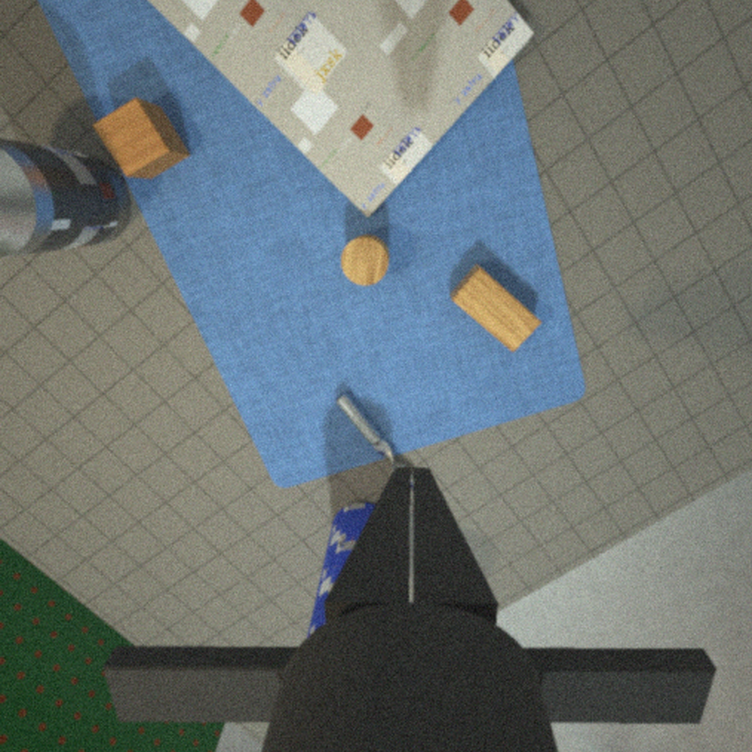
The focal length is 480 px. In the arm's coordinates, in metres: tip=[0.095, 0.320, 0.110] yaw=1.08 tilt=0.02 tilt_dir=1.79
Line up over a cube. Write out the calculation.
Cube: at (141, 138)
Where the gripper would land: (408, 344)
Error right in the image ≈ -0.163 m
Error up in the image ≈ 0.139 m
Image right, in the arm's axes = (cos(yaw), sin(yaw)) = (cos(1.08), sin(1.08)) = (0.471, 0.882)
Image up, in the arm's axes = (-sin(yaw), cos(yaw)) = (-0.882, 0.471)
Move = error right · image right + error up · image up = -0.163 · (0.471, 0.882) + 0.139 · (-0.882, 0.471) = (-0.199, -0.078) m
New position = tip + move = (0.095, 0.320) + (-0.199, -0.078) = (-0.104, 0.242) m
Length of the move = √((-0.199)² + (-0.078)²) = 0.214 m
Lined up before moving (within 0.02 m)? 0.214 ≥ 0.02, so no
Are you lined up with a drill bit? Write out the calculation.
Drill bit: at (368, 430)
Where the gripper would land: (408, 344)
Error right in the image ≈ -0.031 m
Error up in the image ≈ -0.069 m
Image right, in the arm's axes = (cos(yaw), sin(yaw)) = (cos(1.08), sin(1.08)) = (0.471, 0.882)
Image up, in the arm's axes = (-sin(yaw), cos(yaw)) = (-0.882, 0.471)
Move = error right · image right + error up · image up = -0.031 · (0.471, 0.882) + (-0.069) · (-0.882, 0.471) = (0.046, -0.060) m
New position = tip + move = (0.095, 0.320) + (0.046, -0.060) = (0.141, 0.260) m
Length of the move = √(0.046² + (-0.060)²) = 0.076 m
Lined up (within 0.02 m)? 0.076 ≥ 0.02, so no
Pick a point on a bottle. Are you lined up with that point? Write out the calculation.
Bottle: at (58, 199)
Where the gripper would land: (408, 344)
Error right in the image ≈ -0.195 m
Error up in the image ≈ 0.103 m
Image right, in the arm's axes = (cos(yaw), sin(yaw)) = (cos(1.08), sin(1.08)) = (0.471, 0.882)
Image up, in the arm's axes = (-sin(yaw), cos(yaw)) = (-0.882, 0.471)
Move = error right · image right + error up · image up = -0.195 · (0.471, 0.882) + 0.103 · (-0.882, 0.471) = (-0.183, -0.123) m
New position = tip + move = (0.095, 0.320) + (-0.183, -0.123) = (-0.088, 0.197) m
Length of the move = √((-0.183)² + (-0.123)²) = 0.220 m
Lined up (within 0.02 m)? 0.220 ≥ 0.02, so no
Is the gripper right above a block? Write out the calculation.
Block: at (494, 307)
Where the gripper would land: (408, 344)
Error right in the image ≈ 0.061 m
Error up in the image ≈ 0.034 m
Image right, in the arm's axes = (cos(yaw), sin(yaw)) = (cos(1.08), sin(1.08)) = (0.471, 0.882)
Image up, in the arm's axes = (-sin(yaw), cos(yaw)) = (-0.882, 0.471)
Move = error right · image right + error up · image up = 0.061 · (0.471, 0.882) + 0.034 · (-0.882, 0.471) = (-0.001, 0.070) m
New position = tip + move = (0.095, 0.320) + (-0.001, 0.070) = (0.094, 0.390) m
Length of the move = √((-0.001)² + 0.070²) = 0.070 m
Lined up (within 0.02 m)? 0.070 ≥ 0.02, so no
